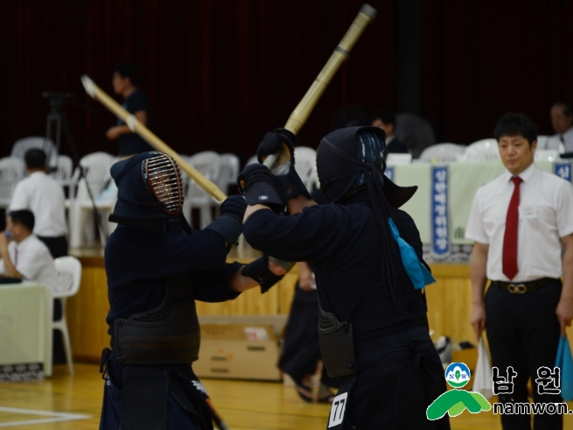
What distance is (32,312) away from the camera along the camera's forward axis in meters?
14.4

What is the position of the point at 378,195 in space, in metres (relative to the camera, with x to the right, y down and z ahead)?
(0.30, -0.06, 5.45)

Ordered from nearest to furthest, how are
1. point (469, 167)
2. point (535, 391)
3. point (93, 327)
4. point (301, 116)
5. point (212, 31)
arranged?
point (301, 116)
point (535, 391)
point (469, 167)
point (93, 327)
point (212, 31)

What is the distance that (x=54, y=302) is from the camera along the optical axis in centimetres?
1546

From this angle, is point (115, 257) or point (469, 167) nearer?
point (115, 257)

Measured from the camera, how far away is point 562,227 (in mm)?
8423

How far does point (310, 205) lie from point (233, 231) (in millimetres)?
355

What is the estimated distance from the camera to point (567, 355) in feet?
26.7

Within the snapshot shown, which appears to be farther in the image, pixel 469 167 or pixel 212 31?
pixel 212 31

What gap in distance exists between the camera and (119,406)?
5.90m

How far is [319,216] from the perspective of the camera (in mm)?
5304

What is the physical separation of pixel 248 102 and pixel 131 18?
2.56m

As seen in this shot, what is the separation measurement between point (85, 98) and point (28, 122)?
1.11 meters

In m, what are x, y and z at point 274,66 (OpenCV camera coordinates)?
(-0.16, -1.89, 21.32)

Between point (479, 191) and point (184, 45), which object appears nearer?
point (479, 191)

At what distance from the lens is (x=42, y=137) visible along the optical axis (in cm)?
2385

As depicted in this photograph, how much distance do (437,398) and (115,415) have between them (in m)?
1.22

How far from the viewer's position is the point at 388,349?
17.4 feet

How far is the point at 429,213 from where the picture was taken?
12.9 meters

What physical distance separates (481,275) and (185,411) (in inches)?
129

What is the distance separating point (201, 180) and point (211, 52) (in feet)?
48.9

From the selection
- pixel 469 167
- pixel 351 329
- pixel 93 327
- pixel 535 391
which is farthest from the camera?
pixel 93 327

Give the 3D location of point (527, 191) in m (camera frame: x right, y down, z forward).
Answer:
(1.23, -0.12, 8.57)
